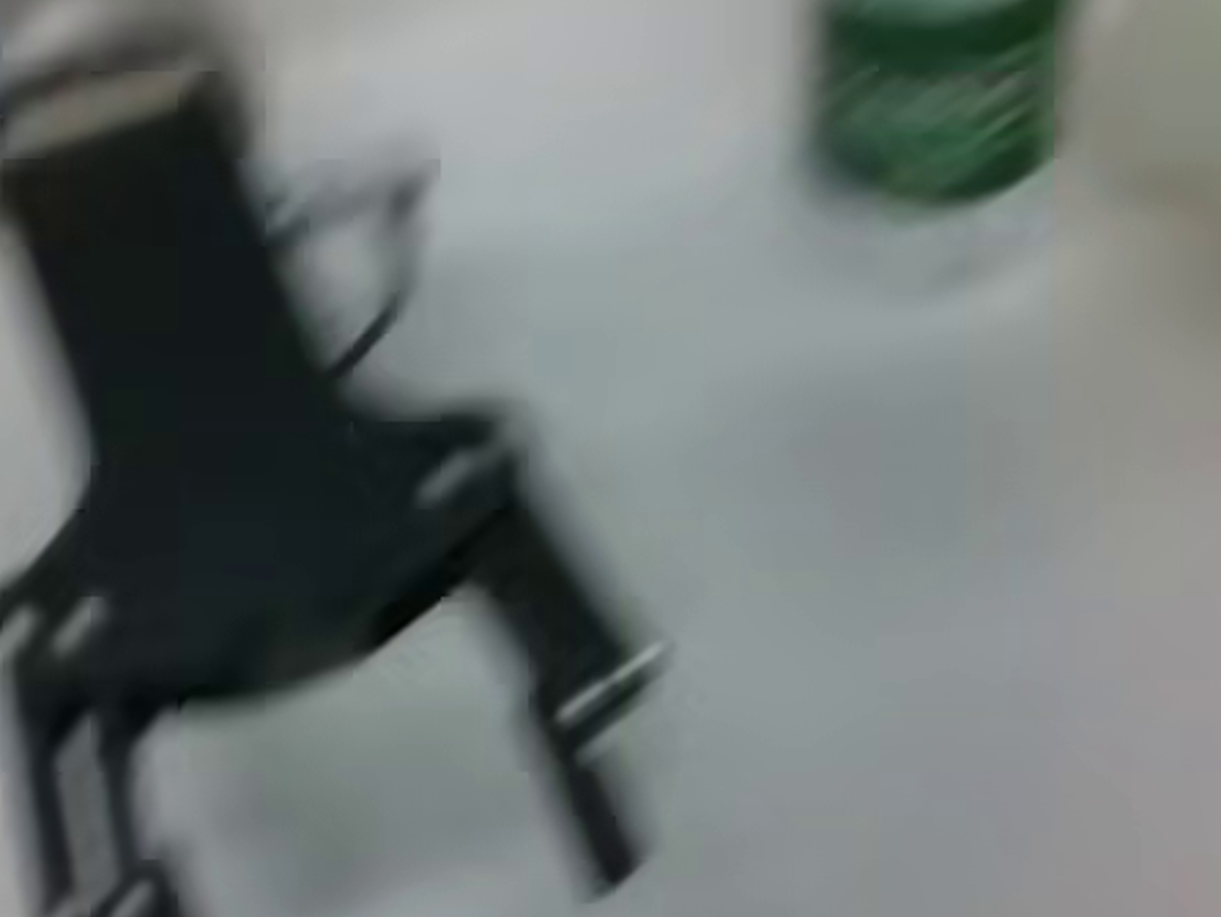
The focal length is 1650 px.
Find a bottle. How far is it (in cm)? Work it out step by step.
Location: (940, 47)
Opposite edges: (820, 41), (1057, 54)
Size in the image = √((1057 - 820)² + (54 - 41)²) = 237 px
True size ≈ 5.1 cm
Distance from the camera = focal length × true size / size in the image = 1650 × 5.1 / 237 = 35.5 cm
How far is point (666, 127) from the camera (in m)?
0.45
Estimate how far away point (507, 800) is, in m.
0.35
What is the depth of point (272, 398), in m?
0.26
